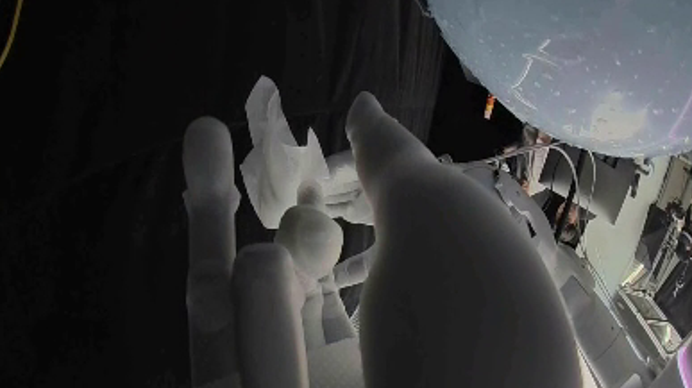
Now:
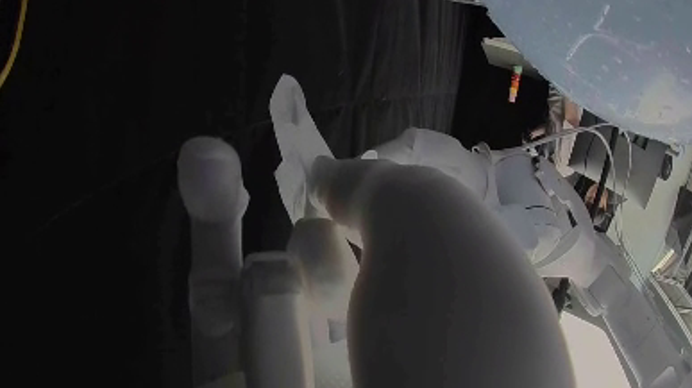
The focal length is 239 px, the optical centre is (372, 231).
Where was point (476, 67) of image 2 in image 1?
[453, 83]
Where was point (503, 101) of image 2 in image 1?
[479, 116]
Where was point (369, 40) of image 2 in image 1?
[348, 49]
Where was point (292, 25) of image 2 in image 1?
[272, 30]
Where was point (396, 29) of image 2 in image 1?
[375, 40]
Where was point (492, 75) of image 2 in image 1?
[469, 92]
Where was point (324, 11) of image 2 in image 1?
[305, 18]
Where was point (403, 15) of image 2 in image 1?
[383, 27]
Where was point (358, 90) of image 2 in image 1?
[334, 98]
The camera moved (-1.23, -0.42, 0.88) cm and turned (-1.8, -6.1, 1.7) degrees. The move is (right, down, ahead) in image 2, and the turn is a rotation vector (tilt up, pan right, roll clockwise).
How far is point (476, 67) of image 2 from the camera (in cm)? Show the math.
Match in image 1: (453, 83)
Lens distortion: too large to triangulate
Depth ≈ 216.5 cm
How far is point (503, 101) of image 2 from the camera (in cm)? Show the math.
Match in image 1: (479, 116)
Lens distortion: too large to triangulate
Depth ≈ 210.6 cm
